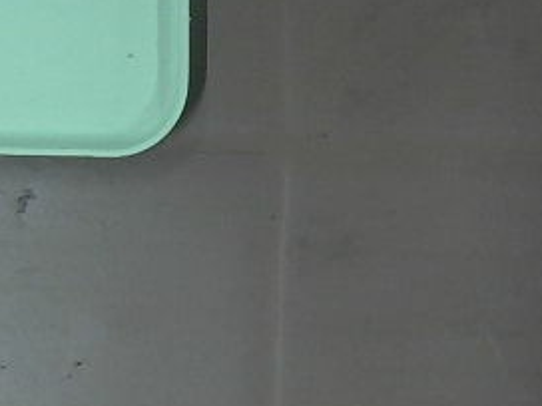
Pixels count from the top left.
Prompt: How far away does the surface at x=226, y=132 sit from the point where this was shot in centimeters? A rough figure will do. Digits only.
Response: 43

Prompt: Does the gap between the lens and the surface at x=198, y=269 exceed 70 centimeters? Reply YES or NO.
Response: NO

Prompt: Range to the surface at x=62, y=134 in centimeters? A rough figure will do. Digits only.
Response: 43

